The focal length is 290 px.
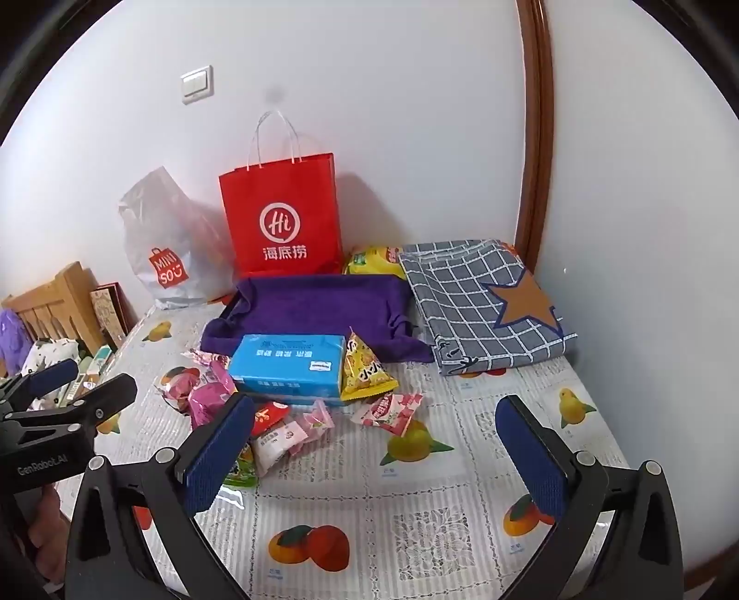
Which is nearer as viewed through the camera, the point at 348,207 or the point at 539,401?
the point at 539,401

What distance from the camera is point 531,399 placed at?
346 mm

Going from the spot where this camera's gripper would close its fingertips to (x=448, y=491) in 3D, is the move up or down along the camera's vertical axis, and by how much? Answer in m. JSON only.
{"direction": "down", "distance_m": 0.154}

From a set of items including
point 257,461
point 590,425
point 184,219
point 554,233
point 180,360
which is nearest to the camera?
point 257,461

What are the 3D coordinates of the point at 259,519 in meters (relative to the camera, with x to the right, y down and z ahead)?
(-0.123, 0.219, 0.226)

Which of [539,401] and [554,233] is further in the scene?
[554,233]

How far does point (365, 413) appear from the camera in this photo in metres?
0.348

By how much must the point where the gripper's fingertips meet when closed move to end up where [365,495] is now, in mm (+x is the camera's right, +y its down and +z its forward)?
(-12, 155, 128)

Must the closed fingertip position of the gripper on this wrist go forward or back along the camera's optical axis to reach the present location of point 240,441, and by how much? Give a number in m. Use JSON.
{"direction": "back", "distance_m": 0.039}

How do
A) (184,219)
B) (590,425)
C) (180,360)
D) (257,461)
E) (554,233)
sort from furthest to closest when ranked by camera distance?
(554,233) > (184,219) > (180,360) > (590,425) > (257,461)

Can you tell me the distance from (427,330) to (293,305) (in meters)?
0.266

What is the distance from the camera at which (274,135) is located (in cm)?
50.9

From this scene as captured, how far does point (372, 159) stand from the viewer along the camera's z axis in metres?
0.565

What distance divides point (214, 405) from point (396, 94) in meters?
0.654

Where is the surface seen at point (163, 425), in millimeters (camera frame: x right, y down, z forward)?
(-311, 164, 307)

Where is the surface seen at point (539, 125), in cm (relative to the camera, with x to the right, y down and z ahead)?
(38.4, -44.0, 47.3)

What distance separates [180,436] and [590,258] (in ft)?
2.538

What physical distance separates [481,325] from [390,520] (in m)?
0.331

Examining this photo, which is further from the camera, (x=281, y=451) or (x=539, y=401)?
(x=539, y=401)

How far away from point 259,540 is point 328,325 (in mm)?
358

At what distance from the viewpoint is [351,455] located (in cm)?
29.9

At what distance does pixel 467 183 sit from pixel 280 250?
454 mm

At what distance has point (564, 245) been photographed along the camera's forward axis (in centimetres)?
53.1

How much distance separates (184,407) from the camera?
0.303m

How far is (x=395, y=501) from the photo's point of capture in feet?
0.821

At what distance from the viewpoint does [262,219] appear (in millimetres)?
506

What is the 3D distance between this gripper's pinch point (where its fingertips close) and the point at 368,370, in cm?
21.5
